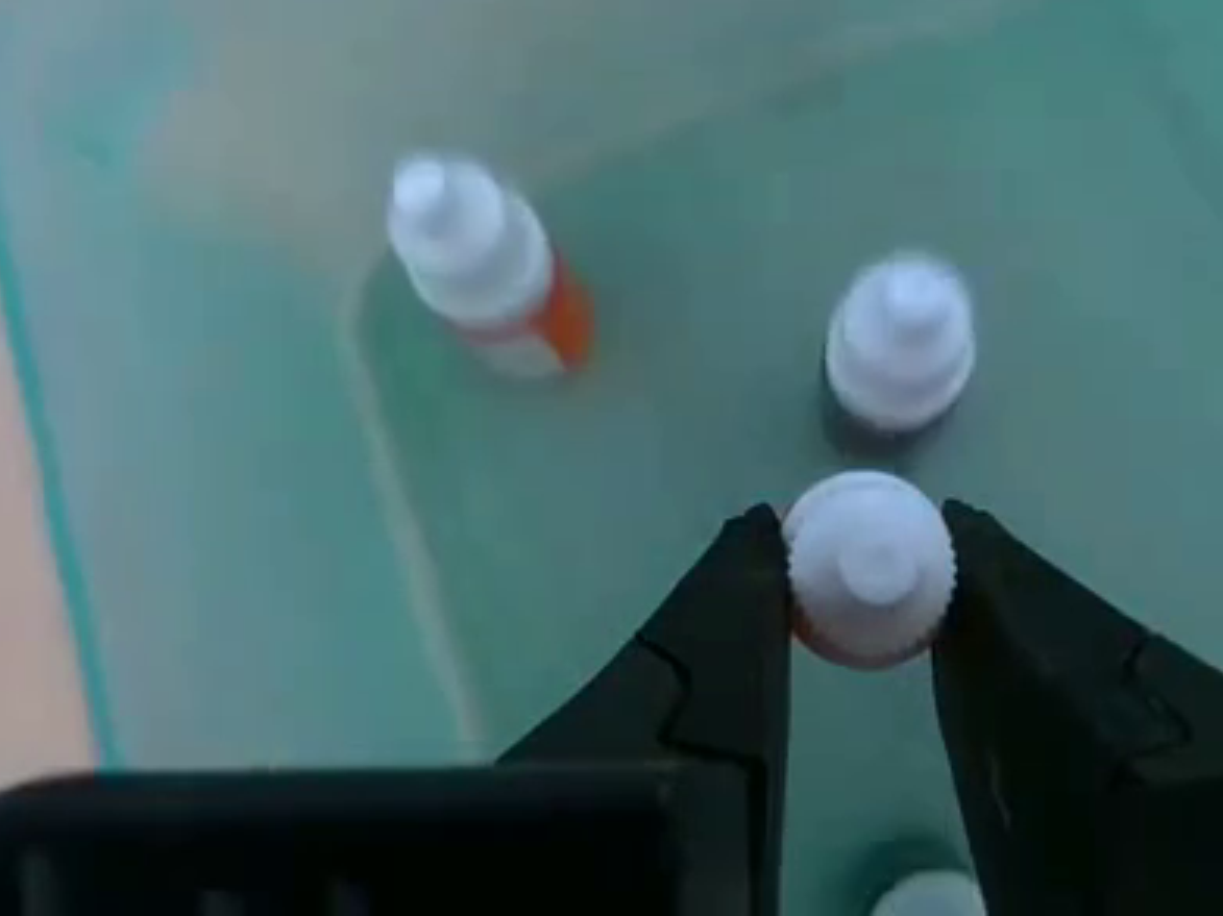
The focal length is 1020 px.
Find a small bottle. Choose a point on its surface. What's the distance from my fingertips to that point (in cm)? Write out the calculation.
Where the fingertips would meet: pixel (846, 539), depth ~ 11.0 cm
Small bottle: pixel (489, 276), depth ~ 11.6 cm
Ahead = object depth - fingertip depth = 11.6 - 11.0 = 0.6 cm
Right of the fingertips ~ -4.0 cm
Down from the fingertips ~ -2.9 cm
Total distance = sqrt(ahead**2 + right**2 + down**2) = sqrt(0.6**2 + (-4.0)**2 + (-2.9)**2) = 5.0 cm
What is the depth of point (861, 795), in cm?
13.4
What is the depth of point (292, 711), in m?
0.140
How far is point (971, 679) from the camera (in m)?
0.083
